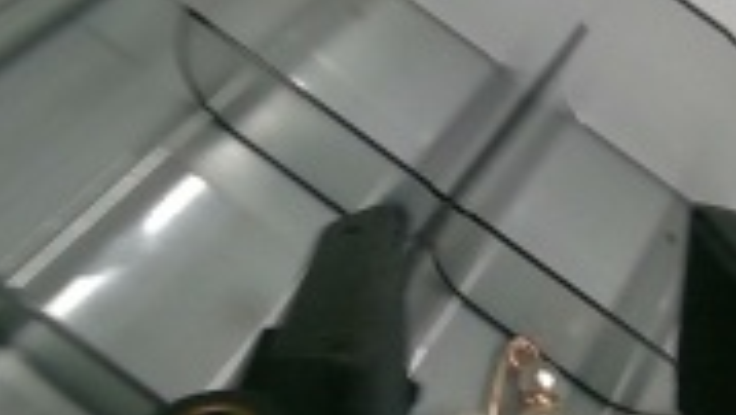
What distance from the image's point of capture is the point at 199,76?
0.588 feet

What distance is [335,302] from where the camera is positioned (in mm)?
83

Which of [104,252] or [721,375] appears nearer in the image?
[721,375]

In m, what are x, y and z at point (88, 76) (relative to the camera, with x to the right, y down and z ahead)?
(-0.045, -0.022, 0.152)

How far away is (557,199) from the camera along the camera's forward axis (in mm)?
196

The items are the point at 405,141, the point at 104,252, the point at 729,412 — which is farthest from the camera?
the point at 405,141

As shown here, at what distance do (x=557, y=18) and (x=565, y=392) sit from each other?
0.08 meters

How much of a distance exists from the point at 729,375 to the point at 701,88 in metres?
0.11

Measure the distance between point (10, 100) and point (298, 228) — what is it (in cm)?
5.9

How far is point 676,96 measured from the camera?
0.613 feet

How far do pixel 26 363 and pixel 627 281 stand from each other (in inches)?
4.68

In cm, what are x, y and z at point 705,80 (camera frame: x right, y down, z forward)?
(7.1, -2.7, 18.0)

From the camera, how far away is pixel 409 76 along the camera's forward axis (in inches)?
7.97

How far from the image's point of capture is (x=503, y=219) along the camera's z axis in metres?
0.19

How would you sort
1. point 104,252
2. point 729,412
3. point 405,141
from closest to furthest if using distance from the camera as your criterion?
1. point 729,412
2. point 104,252
3. point 405,141

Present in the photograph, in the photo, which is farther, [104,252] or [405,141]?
[405,141]

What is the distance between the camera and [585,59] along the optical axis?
19.5 centimetres

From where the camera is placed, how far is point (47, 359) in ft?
0.49

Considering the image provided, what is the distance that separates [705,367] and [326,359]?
0.137 ft

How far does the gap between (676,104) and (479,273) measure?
5.8 cm

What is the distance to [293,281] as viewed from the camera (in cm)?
17.0

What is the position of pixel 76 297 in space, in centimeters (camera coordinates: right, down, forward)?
(-5.0, 1.6, 15.9)

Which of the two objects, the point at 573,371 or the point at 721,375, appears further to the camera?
the point at 573,371
